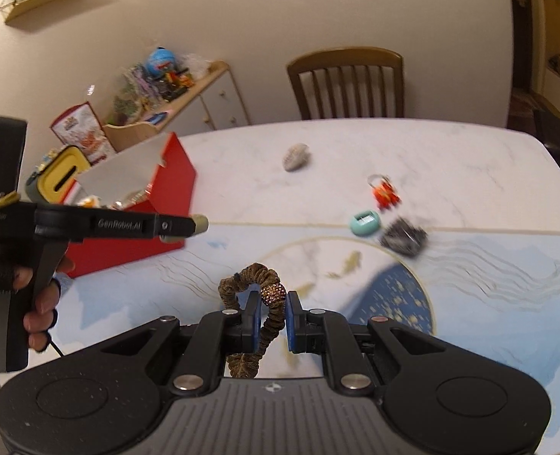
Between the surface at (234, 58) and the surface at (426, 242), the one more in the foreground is the surface at (426, 242).
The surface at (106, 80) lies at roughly 84 cm from the camera.
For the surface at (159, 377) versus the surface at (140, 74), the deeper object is the surface at (140, 74).
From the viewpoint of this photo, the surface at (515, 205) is 32 cm away.
